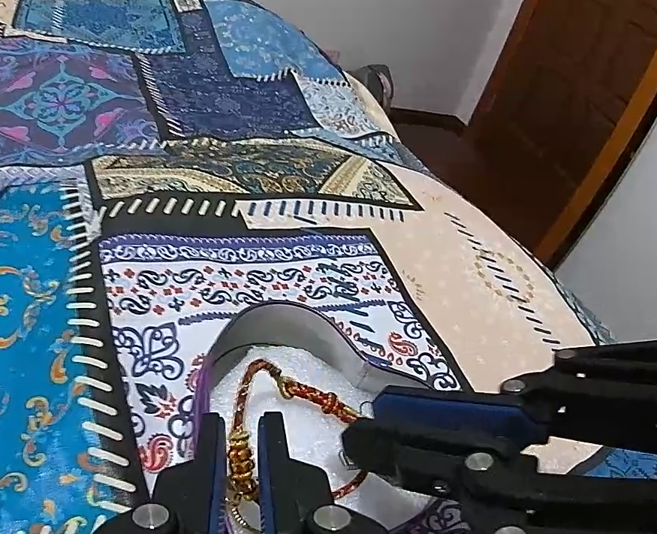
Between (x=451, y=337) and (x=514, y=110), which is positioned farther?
(x=514, y=110)

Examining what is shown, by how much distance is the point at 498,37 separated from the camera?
6.143ft

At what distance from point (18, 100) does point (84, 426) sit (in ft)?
1.309

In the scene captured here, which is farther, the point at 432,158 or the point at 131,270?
the point at 432,158

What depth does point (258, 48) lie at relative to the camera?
2.032 ft

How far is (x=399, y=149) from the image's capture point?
1.846 ft

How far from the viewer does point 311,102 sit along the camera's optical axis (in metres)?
0.586

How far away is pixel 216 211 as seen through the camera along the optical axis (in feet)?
0.842

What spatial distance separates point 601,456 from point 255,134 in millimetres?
416

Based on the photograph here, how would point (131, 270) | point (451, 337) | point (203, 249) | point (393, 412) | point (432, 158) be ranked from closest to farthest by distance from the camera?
point (393, 412)
point (131, 270)
point (203, 249)
point (451, 337)
point (432, 158)

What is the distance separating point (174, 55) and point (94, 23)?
0.145 meters

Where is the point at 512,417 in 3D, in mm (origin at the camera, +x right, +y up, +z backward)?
(55, -42, -122)

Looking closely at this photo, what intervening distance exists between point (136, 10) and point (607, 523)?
0.802m

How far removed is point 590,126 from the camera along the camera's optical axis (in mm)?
1533

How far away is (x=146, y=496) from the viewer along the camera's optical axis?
136 mm

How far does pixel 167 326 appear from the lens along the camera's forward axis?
190mm

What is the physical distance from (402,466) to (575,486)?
49 millimetres

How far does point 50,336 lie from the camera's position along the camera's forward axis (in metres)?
0.167

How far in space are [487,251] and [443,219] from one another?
0.043 m

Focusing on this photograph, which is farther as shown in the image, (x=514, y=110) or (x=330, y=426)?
(x=514, y=110)

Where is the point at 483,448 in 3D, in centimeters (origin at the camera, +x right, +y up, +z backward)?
(4.2, -4.6, -11.0)

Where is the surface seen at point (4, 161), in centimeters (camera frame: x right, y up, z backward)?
(-25.9, 9.4, -30.3)

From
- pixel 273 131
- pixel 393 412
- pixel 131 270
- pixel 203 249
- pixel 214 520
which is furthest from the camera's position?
pixel 273 131
